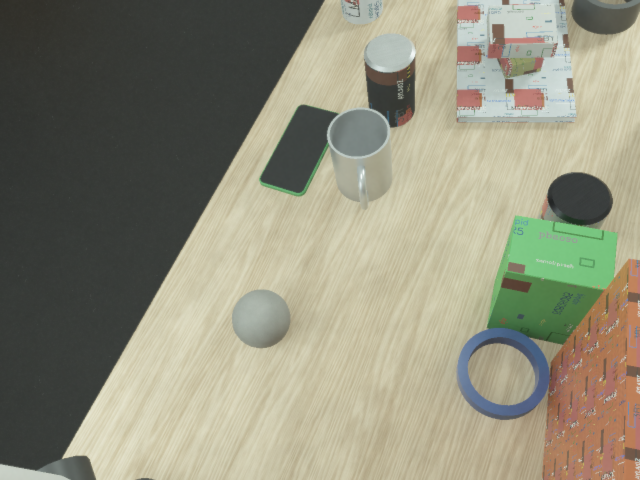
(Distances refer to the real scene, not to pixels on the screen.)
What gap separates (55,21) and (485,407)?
211.4 cm

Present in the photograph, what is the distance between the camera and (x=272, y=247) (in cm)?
79.6

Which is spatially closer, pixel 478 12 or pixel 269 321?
pixel 269 321

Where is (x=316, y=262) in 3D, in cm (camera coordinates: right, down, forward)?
(-0.5, 2.9, 77.7)

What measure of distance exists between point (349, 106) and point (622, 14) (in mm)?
406

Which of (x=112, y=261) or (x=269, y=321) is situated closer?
(x=269, y=321)

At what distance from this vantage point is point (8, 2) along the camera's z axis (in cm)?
223.4

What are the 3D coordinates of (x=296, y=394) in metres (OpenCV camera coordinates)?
(-0.028, 0.182, 0.703)

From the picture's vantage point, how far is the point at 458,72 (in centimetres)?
87.3

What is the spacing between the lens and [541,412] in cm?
65.7

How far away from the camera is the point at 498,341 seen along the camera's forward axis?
691mm

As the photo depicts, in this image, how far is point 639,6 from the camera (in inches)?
33.44

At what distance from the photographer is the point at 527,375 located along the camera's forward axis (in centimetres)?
67.7

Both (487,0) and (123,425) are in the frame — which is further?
(487,0)

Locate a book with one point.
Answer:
(512, 93)

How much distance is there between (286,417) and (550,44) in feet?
1.959

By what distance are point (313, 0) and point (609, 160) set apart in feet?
4.840

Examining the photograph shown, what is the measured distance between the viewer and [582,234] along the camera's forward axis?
56.7 centimetres
